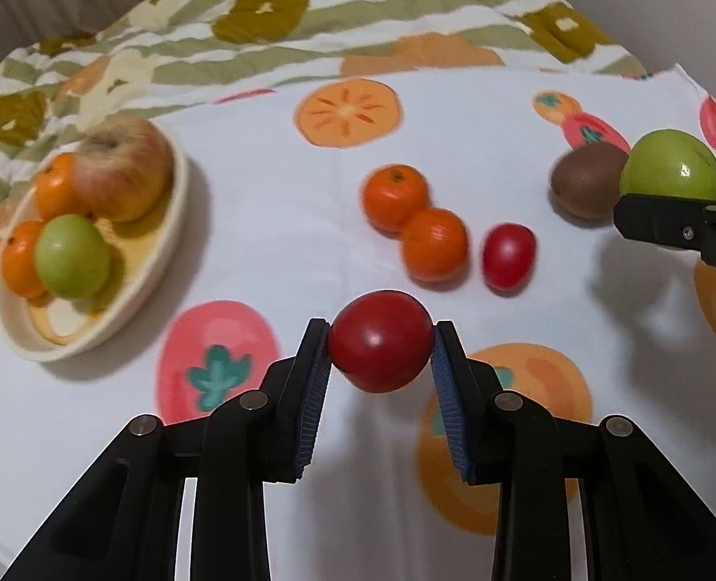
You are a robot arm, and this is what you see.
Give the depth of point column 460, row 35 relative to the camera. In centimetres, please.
Depth: 56.3 cm.
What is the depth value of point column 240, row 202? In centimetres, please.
Somewhere near 23.5 cm.
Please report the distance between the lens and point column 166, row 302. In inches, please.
Looks like 8.2 in.
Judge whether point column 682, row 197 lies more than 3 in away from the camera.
Yes.
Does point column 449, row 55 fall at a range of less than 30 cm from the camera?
No.
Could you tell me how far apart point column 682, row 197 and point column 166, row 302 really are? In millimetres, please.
They're about 264 mm apart.
